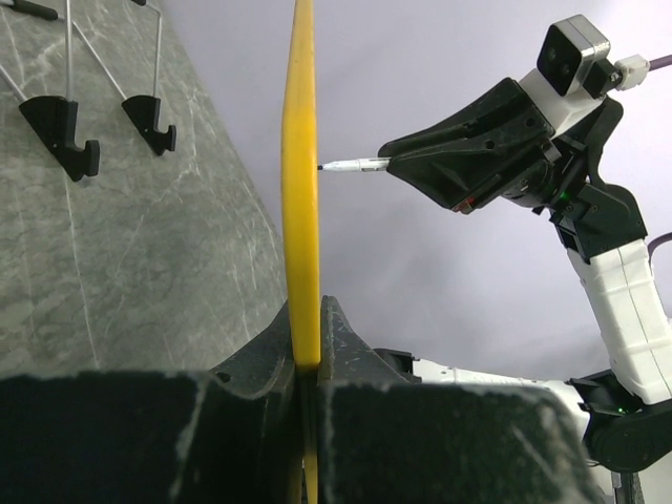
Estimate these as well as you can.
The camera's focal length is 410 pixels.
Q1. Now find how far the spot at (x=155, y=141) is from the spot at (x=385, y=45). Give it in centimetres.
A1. about 43.6 centimetres

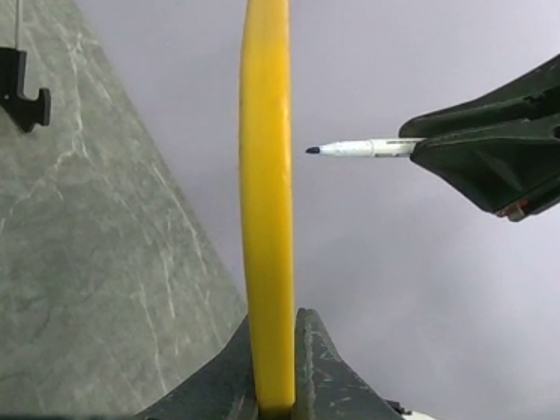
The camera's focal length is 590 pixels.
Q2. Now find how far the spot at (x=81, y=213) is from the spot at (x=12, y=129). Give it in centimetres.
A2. about 8.7 centimetres

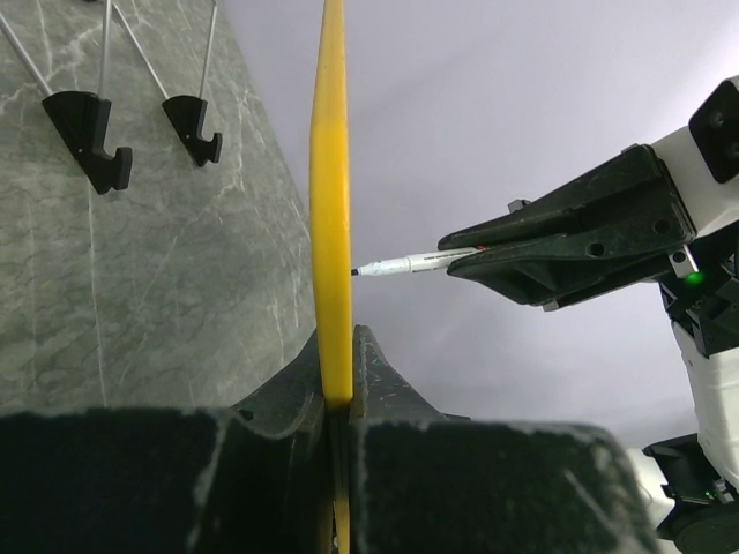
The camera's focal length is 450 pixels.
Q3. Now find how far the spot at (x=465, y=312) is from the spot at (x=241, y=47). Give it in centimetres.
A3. about 57.4 centimetres

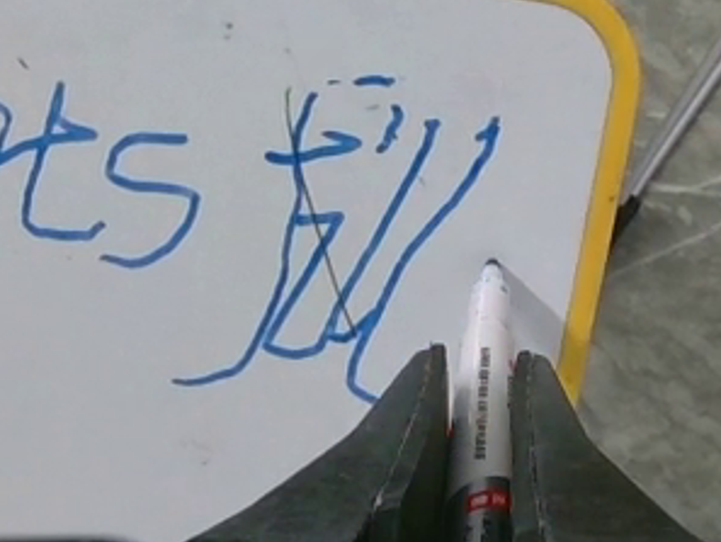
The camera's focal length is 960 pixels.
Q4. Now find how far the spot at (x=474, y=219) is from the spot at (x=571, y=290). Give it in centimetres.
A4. about 2.5 centimetres

